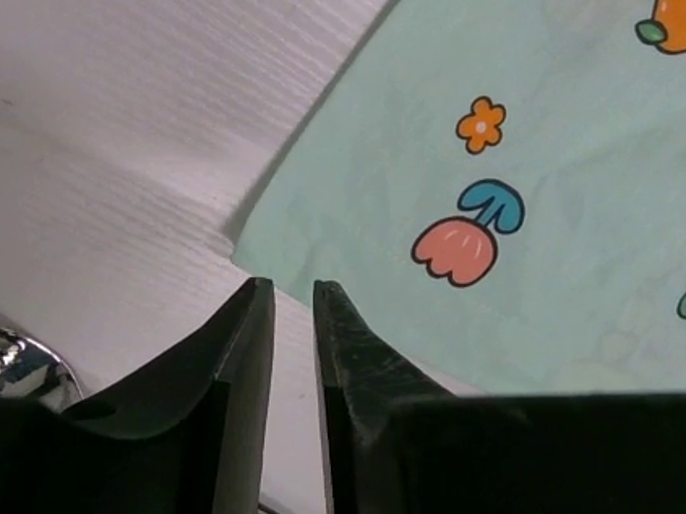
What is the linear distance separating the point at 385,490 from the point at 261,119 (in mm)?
140

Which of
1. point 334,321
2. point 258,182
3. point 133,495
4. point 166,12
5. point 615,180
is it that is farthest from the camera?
point 615,180

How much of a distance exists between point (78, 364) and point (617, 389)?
0.219m

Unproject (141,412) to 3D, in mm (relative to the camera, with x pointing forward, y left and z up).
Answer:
(72, 23, -18)

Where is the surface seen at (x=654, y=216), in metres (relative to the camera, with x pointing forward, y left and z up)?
(0.232, -0.112, 0.015)

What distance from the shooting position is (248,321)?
11.3cm

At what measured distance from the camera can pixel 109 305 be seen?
7.21 inches

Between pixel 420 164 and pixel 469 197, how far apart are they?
0.022m

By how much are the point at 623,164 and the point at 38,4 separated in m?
0.182

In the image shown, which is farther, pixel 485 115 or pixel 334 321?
pixel 485 115

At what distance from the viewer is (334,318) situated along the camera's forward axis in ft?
0.372

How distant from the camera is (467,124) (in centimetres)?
18.8

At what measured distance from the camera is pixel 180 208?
0.571ft

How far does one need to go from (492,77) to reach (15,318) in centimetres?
15.2

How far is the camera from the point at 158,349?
0.197 meters

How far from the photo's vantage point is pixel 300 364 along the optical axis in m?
0.218

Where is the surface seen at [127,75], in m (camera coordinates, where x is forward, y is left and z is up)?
(0.151, 0.053, 0.045)

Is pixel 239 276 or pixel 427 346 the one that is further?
pixel 427 346

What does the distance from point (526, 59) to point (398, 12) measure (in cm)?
4.3

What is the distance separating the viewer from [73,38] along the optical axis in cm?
14.3

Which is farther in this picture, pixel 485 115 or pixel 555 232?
pixel 555 232

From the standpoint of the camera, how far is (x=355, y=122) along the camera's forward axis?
0.579ft

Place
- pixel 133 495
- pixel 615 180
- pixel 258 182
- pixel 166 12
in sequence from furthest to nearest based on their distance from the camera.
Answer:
pixel 615 180 → pixel 258 182 → pixel 166 12 → pixel 133 495
